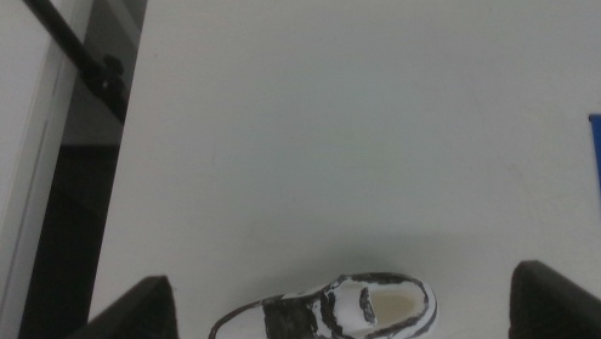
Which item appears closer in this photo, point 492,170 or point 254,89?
point 492,170

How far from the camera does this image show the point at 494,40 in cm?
51.1

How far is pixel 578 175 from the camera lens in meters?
0.449

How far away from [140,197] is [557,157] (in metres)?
0.357

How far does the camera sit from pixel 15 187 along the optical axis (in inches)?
19.37

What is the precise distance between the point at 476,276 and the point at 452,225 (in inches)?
1.75

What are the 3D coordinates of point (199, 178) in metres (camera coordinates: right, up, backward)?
(-0.087, -0.007, -0.482)

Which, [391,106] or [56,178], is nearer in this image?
[391,106]

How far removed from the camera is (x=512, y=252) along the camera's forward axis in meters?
0.428

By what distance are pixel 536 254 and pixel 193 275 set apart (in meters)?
0.272

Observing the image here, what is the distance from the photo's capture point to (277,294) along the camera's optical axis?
435 millimetres

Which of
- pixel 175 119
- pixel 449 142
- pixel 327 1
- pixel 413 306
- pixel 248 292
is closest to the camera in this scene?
pixel 413 306

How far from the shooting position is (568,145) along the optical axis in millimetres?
461

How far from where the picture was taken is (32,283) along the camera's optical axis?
50.2cm

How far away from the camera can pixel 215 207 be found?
469 millimetres

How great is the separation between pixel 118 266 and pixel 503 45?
0.393 m

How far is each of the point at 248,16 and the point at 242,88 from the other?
8.4 centimetres

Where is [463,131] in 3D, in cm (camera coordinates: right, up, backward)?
(14.2, 3.3, -47.5)

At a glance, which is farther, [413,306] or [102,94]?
[102,94]

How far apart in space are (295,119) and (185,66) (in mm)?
124

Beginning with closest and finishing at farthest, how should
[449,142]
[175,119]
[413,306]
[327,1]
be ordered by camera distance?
[413,306], [449,142], [175,119], [327,1]

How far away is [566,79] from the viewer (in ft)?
1.597

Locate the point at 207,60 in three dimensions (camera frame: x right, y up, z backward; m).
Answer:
(-0.089, 0.105, -0.533)
